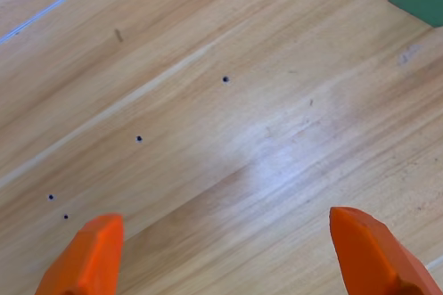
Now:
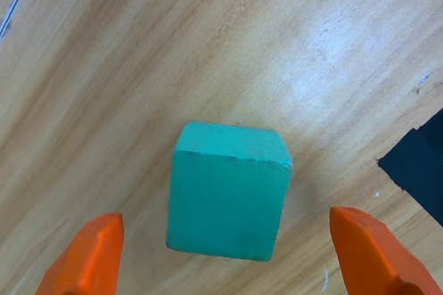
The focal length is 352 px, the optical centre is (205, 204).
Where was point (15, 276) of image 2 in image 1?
[221, 29]
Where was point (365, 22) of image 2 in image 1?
out of view
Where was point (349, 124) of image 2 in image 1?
out of view
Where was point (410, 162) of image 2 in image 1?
out of view
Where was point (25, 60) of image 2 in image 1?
out of view
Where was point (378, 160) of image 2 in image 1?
out of view
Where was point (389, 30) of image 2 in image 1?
out of view
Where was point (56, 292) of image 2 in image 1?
on the gripper
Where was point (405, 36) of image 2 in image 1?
out of view
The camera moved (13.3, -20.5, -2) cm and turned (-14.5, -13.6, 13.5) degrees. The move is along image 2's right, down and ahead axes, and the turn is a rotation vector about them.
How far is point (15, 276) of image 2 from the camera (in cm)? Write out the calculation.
In image 1: (221, 29)
Lens distortion: small
With the camera's turn undone = (221, 29) rotated by (14.5, 13.6, -13.5) degrees = (255, -118)
Shift in y = -118 - 276 = -394 px
Pixels from centre = -118 - 204 = -322 px
Depth = (focal length * move down - pixels from centre * move ahead) / shift = (352 * (-20.5) - (-322) * (-2)) / (-394) = (-7216 - 644) / (-394) = -7860 / (-394) = 19.9 cm
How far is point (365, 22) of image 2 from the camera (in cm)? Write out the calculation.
In image 1: out of view, so can't triangulate
Depth: about 13.1 cm
